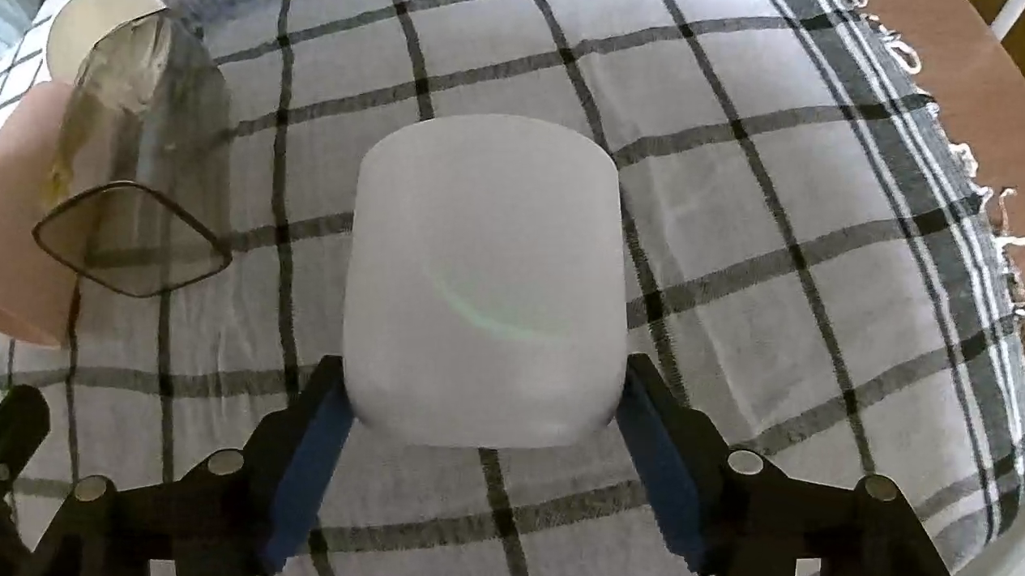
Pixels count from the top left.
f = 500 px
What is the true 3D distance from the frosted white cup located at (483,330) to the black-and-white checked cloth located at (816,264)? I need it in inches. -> 5
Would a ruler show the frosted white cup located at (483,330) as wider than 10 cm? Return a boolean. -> False
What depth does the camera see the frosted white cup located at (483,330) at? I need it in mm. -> 91
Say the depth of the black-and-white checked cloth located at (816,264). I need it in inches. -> 6
